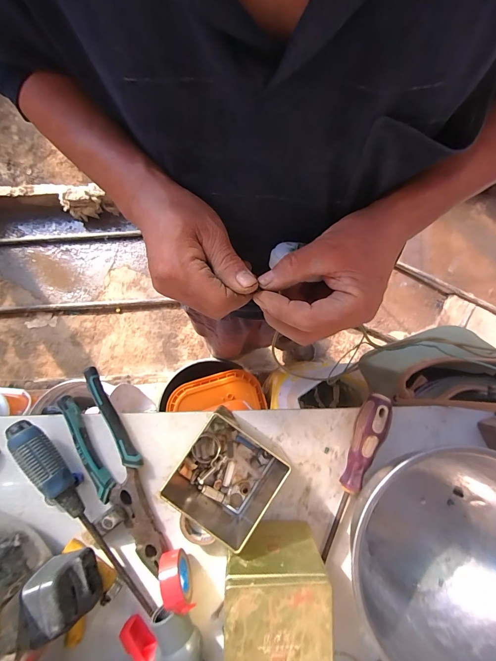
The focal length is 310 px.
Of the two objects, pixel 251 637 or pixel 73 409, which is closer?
pixel 251 637

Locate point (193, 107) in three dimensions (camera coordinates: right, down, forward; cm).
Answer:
(-3.6, -15.0, 20.7)

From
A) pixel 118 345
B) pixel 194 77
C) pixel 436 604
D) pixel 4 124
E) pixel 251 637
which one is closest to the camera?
pixel 194 77

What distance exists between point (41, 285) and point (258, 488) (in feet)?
5.038

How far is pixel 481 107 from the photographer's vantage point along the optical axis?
8.78 inches

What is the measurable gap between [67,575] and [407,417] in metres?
0.370

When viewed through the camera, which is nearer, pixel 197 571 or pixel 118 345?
pixel 197 571

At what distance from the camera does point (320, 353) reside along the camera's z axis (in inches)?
51.99

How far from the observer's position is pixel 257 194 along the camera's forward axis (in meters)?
0.254

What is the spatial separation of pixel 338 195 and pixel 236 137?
91mm

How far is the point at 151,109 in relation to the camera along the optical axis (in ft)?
0.721

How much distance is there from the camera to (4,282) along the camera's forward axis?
4.798 feet

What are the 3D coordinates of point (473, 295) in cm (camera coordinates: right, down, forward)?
(102.0, -15.8, 139.6)

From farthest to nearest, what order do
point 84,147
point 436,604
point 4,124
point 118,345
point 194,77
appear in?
point 4,124 > point 118,345 > point 436,604 > point 84,147 > point 194,77

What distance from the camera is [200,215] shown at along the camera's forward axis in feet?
0.799

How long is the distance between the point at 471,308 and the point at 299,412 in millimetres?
1388

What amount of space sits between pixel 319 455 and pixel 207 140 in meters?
0.324

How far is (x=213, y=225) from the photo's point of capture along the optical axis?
0.244 metres

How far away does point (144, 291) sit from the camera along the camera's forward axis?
1.417 m

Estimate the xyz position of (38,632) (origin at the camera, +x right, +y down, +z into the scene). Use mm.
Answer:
(-169, 243, 249)

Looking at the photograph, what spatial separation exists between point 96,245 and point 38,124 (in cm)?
130.7

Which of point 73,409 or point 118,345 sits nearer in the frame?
point 73,409

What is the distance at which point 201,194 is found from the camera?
0.269 m
